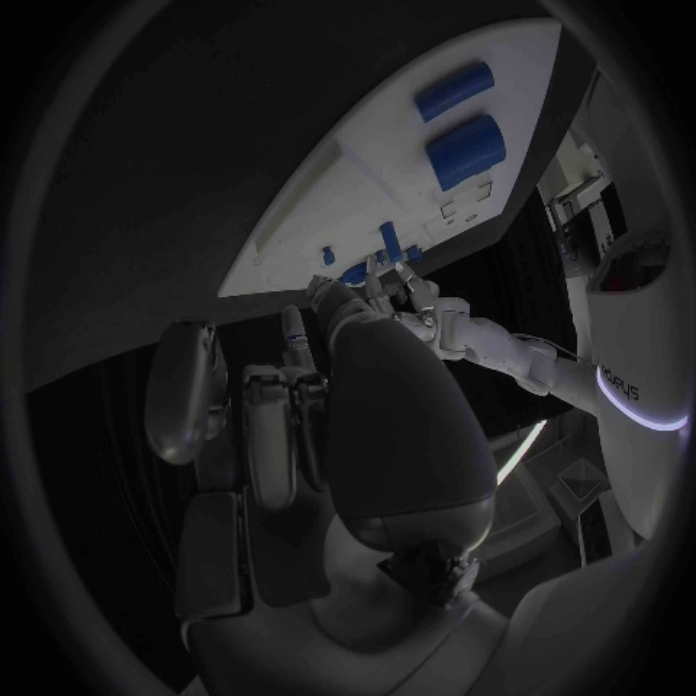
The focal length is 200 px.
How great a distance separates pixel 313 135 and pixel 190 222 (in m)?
0.099

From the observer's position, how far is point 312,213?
0.138m

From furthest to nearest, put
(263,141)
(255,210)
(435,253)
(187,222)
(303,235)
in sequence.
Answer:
(435,253) → (303,235) → (255,210) → (187,222) → (263,141)

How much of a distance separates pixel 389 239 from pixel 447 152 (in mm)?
104

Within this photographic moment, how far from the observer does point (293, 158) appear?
0.102 meters

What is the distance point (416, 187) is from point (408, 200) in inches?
0.82

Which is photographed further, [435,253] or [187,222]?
[435,253]

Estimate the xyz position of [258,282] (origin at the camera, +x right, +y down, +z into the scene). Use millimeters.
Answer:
(-111, -70, 241)

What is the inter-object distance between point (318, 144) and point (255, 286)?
0.188 m

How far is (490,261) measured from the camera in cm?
104.5

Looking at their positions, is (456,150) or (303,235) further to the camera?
(303,235)

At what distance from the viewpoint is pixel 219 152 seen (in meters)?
0.075

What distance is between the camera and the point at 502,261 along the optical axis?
1001 millimetres

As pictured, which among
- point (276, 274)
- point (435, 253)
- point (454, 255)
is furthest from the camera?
point (454, 255)

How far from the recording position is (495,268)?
3.414ft

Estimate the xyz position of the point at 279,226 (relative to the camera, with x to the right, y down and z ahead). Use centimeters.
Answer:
(-4.9, -7.5, 13.6)

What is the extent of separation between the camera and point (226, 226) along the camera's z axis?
13.2cm

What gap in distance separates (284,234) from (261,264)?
0.069 metres

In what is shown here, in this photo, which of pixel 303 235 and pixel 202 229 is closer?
pixel 202 229

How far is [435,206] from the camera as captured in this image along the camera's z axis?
0.717 feet

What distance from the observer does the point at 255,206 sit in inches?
5.03

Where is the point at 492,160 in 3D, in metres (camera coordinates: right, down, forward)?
(0.111, -0.111, 0.093)

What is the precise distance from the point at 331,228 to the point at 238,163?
0.099 metres
